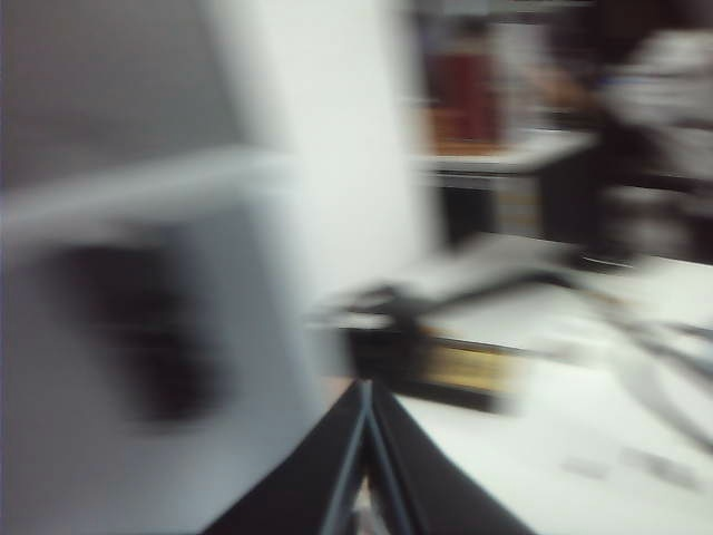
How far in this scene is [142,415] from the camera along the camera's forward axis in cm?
18.2

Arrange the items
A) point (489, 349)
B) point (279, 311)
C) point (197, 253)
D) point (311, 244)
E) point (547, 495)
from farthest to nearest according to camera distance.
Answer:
point (311, 244) → point (489, 349) → point (547, 495) → point (279, 311) → point (197, 253)

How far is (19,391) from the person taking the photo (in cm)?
17.7

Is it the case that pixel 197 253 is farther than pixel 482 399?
No

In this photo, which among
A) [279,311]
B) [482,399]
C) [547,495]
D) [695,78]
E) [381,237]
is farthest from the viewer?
[695,78]

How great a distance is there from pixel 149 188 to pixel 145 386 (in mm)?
71

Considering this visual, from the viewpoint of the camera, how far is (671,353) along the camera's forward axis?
42.7cm

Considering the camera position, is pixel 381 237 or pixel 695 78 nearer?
pixel 381 237

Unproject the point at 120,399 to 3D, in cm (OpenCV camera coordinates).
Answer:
(-8.7, 4.6, 18.0)

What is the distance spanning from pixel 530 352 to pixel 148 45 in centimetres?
39.0

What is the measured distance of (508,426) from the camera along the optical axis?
14.46 inches

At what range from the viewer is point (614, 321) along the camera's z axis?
479 millimetres

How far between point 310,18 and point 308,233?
20.7 cm

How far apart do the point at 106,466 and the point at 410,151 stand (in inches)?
19.05

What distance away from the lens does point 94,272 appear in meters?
0.157

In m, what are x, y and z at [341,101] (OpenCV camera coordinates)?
(-0.026, -0.174, 0.527)

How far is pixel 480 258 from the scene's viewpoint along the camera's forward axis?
0.652 metres

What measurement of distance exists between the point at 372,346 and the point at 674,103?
55.81 inches

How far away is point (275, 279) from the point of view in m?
0.209

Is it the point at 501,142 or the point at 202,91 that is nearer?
the point at 202,91

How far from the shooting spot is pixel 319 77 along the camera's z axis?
502 mm

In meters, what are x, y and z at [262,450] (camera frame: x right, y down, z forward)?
(-0.053, 0.093, 0.260)

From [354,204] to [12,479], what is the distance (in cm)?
41.7
